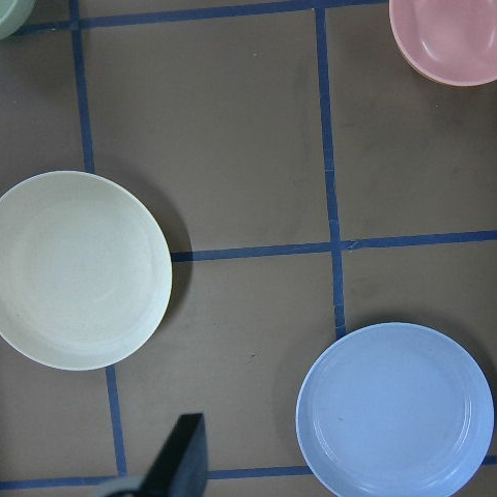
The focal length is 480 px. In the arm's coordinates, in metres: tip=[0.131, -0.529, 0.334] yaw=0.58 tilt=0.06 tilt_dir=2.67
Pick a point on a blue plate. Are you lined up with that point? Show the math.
Blue plate: at (396, 409)
Where the gripper would land: (337, 291)
Error right in the image: about 0.060 m
Error up in the image: about -0.127 m
Image right, in the arm's axes = (cos(yaw), sin(yaw)) = (cos(0.58), sin(0.58)) = (0.836, 0.548)
Image up, in the arm's axes = (-sin(yaw), cos(yaw)) = (-0.548, 0.836)
Move = error right * image right + error up * image up = 0.060 * (0.836, 0.548) + (-0.127) * (-0.548, 0.836) = (0.120, -0.073) m
Target = tip + move = (0.131, -0.529) + (0.120, -0.073) = (0.251, -0.602) m
Length of the move = sqrt(0.120^2 + (-0.073)^2) = 0.140 m
Lined up (within 0.02 m)? 0.140 >= 0.02, so no
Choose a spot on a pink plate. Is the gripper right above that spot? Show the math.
Pink plate: at (460, 41)
Where the gripper would land: (337, 291)
Error right in the image: about 0.123 m
Error up in the image: about 0.247 m
Image right, in the arm's axes = (cos(yaw), sin(yaw)) = (cos(0.58), sin(0.58)) = (0.836, 0.548)
Image up, in the arm's axes = (-sin(yaw), cos(yaw)) = (-0.548, 0.836)
Move = error right * image right + error up * image up = 0.123 * (0.836, 0.548) + 0.247 * (-0.548, 0.836) = (-0.033, 0.274) m
Target = tip + move = (0.131, -0.529) + (-0.033, 0.274) = (0.098, -0.255) m
Length of the move = sqrt((-0.033)^2 + 0.274^2) = 0.276 m
Lined up (within 0.02 m)? 0.276 >= 0.02, so no
